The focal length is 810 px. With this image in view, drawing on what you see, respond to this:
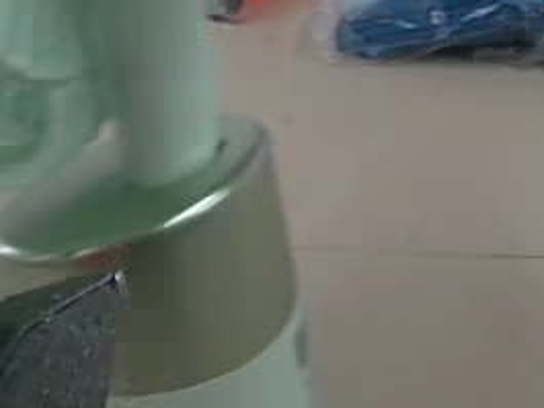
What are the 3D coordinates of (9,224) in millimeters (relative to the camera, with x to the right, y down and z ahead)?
(-48, 4, 152)

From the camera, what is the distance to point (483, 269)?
288 mm

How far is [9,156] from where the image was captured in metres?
0.131

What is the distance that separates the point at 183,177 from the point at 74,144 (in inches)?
0.76

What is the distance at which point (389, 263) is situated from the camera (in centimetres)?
29.4

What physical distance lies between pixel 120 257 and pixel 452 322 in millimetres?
151

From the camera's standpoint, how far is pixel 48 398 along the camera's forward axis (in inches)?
3.11

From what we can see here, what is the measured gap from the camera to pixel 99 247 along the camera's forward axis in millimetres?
140

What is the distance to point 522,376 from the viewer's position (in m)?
0.235

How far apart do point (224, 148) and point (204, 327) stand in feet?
0.110

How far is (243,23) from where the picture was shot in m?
0.539

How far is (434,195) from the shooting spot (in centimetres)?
33.8

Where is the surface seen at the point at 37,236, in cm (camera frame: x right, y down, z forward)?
(-4.1, 0.6, 14.7)

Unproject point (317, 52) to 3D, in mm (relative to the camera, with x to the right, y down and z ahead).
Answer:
(29, -94, 508)

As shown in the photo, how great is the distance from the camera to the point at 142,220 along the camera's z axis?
14.2 cm
